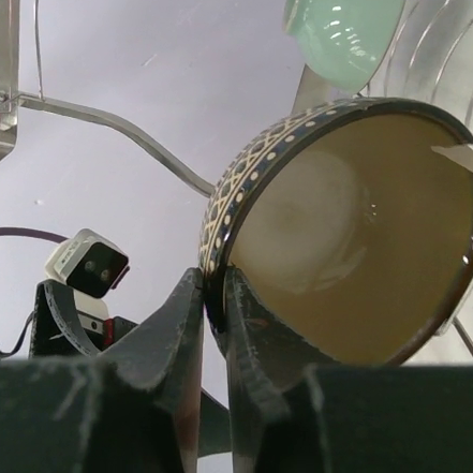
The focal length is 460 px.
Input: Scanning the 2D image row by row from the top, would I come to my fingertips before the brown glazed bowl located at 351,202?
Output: No.
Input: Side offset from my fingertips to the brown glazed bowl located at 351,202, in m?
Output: 0.051 metres to the right, more or less.
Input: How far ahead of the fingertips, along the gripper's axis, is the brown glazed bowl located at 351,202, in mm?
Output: Around 37 millimetres to go.
